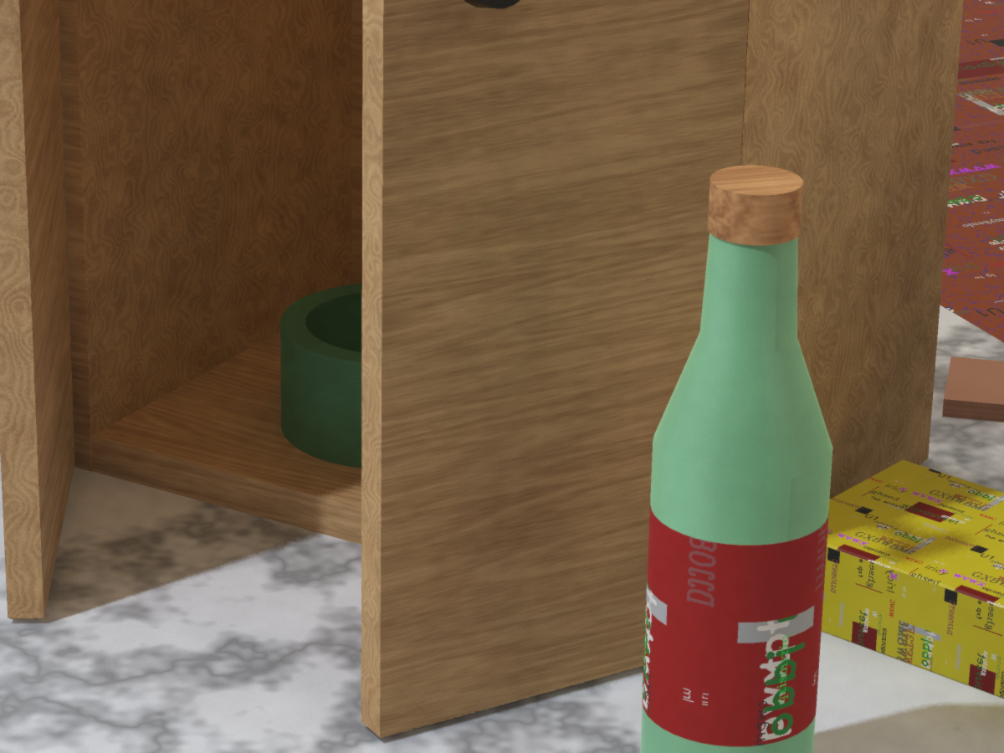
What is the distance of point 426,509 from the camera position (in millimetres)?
1115

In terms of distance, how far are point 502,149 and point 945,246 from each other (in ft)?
11.213

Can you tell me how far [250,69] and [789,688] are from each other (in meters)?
0.467

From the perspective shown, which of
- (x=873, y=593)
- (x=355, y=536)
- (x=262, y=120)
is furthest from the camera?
(x=262, y=120)

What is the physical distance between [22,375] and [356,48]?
1.131 feet

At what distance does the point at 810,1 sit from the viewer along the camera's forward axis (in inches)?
46.08

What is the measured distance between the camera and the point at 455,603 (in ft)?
3.728

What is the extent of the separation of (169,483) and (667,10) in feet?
1.171

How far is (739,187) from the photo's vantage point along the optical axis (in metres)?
1.009

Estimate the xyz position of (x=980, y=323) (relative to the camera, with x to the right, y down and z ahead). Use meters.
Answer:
(0.633, -0.070, 4.164)

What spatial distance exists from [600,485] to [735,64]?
16.1 centimetres

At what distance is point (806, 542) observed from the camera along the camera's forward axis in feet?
3.418

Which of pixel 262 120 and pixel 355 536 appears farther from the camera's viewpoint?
pixel 262 120

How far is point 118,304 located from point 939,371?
1.292 ft

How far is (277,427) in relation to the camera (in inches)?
53.72

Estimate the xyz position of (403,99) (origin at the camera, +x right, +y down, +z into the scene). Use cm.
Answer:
(-3.3, -9.3, 105.2)

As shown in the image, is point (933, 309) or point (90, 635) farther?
point (933, 309)

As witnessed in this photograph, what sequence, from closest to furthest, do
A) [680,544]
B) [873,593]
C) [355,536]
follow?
[680,544] → [873,593] → [355,536]

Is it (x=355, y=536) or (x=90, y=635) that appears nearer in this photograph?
(x=90, y=635)

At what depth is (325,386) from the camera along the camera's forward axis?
131.9 centimetres

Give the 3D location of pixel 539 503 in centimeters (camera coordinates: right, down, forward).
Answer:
(1.3, 4.6, 114.1)

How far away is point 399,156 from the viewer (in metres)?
1.059

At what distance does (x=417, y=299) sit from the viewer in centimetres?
108.2
